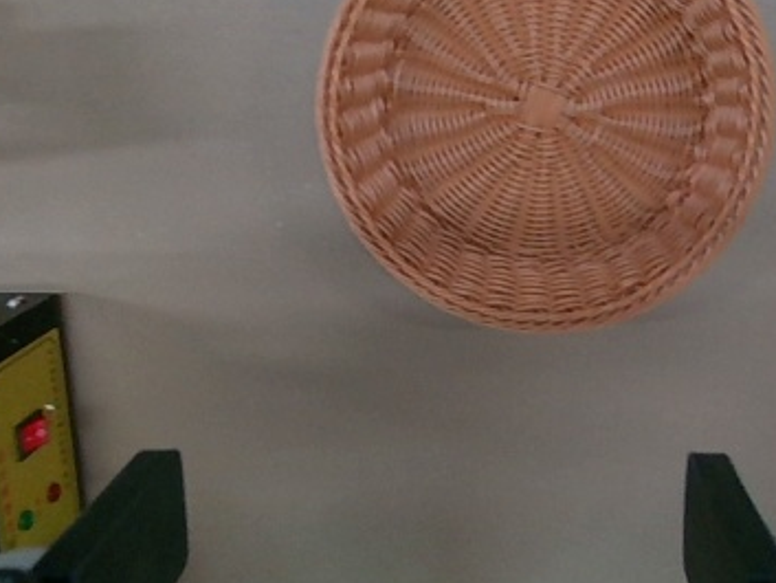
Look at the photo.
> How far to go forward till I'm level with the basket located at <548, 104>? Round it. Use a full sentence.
The axial distance from the jaws to the basket located at <548, 104> is 17 in.
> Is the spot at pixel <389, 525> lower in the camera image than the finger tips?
Yes.
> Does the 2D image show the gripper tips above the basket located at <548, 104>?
No.
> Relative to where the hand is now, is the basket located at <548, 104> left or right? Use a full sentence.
With the gripper as reference, the basket located at <548, 104> sits to the right.
